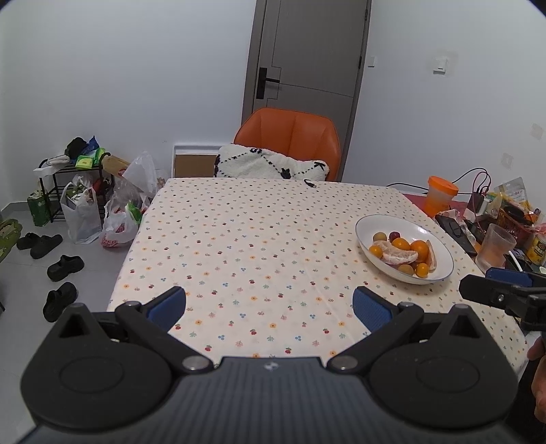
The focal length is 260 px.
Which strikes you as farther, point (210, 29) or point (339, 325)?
point (210, 29)

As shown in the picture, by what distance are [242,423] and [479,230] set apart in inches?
32.87

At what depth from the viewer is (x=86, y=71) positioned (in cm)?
119.0

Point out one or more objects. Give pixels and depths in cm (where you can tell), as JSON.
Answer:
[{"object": "flowered tablecloth", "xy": [246, 239], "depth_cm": 43.2}, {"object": "plastic cup", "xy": [495, 248]}]

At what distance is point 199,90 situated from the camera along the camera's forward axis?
1.512m

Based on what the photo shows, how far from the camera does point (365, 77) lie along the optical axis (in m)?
1.574

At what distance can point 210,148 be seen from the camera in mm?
1726

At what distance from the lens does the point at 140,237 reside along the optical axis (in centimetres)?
39.4

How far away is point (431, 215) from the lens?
0.634 meters

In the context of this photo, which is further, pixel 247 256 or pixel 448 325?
pixel 247 256

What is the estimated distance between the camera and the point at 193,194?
55.8 cm

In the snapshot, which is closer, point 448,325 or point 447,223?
point 448,325

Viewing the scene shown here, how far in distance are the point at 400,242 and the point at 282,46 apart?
1643mm

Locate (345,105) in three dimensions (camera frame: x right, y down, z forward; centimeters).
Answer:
(56.8, -94.3, 174.2)

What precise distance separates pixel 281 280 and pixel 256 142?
84.9 cm

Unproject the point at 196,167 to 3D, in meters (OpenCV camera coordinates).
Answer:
(-0.521, -0.418, 1.678)

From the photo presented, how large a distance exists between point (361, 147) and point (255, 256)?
1.652m

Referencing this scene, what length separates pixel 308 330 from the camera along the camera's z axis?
284 millimetres
